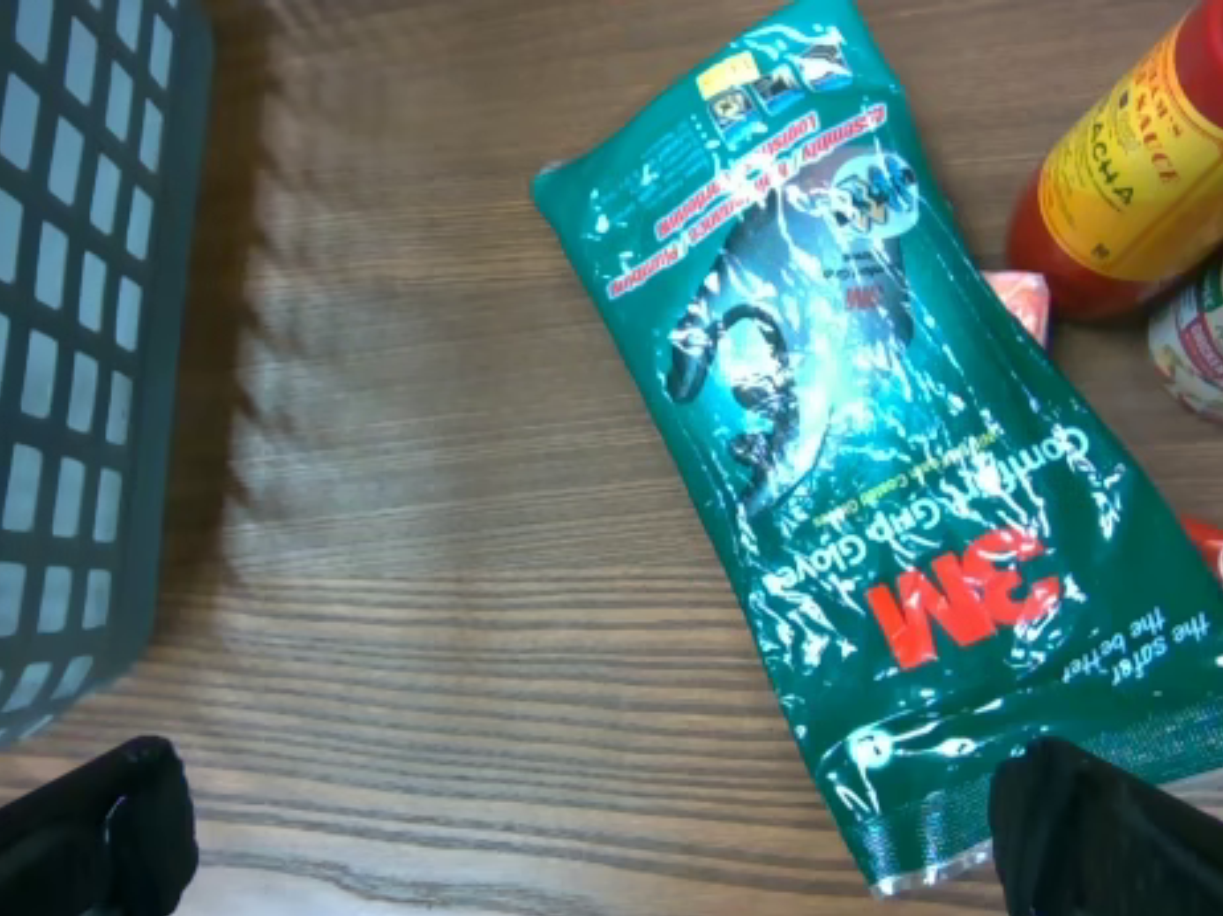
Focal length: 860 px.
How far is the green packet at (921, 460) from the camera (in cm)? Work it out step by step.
Real size ~ 12.6 cm
Edges: (732, 583), (1056, 373)
Size in pixels = sqrt((1056 - 732)**2 + (583 - 373)**2) = 386 px
Depth = focal length * real size / size in pixels = 860 * 12.6 / 386 = 28.1 cm
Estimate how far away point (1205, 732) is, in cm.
24.5
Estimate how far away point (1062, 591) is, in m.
0.262
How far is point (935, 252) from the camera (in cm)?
28.4
